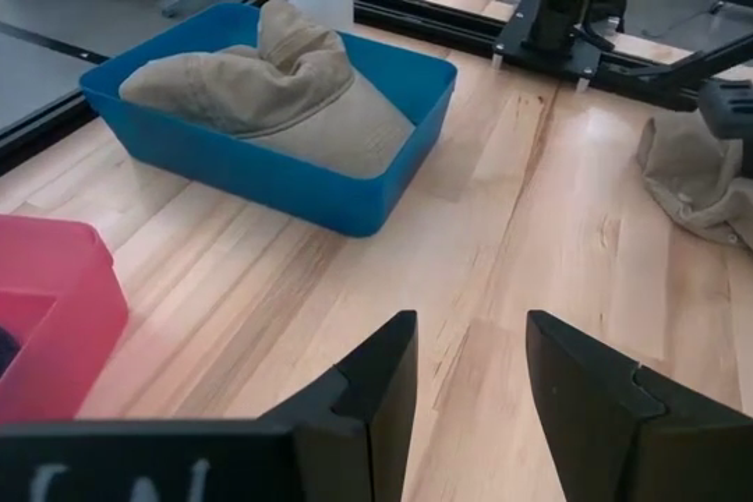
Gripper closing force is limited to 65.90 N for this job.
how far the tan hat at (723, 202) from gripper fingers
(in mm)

358 mm

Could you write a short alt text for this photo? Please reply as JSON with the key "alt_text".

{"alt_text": "A robot gripper's view of a wooden tabletop with a tan hat in a blue bin, part of a pink bin, and another tan fabric item at the right."}

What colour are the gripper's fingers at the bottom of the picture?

Black

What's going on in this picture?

A black gripper points over a wooden table that holds a blue bin with a tan cap in it, part of a pink bin on the left, and a tan fabric item on the right.

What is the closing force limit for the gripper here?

65.90 N

